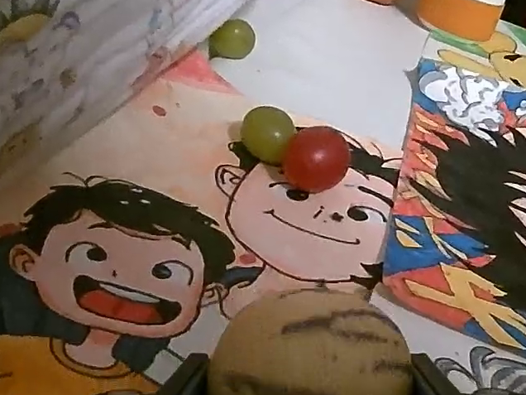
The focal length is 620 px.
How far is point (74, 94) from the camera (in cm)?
18.9
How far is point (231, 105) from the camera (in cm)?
31.0
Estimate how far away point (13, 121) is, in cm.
15.4
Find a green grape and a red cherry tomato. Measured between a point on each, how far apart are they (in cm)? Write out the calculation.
Green grape: pixel (266, 132), depth ~ 27.2 cm
Red cherry tomato: pixel (316, 159), depth ~ 26.1 cm
Difference across the image ~ 2.6 cm
Depth difference = 27.2 - 26.1 = 1.1 cm
Distance = sqrt(difference across the image**2 + depth difference**2) = sqrt(2.6**2 + 1.1**2) = 2.8 cm
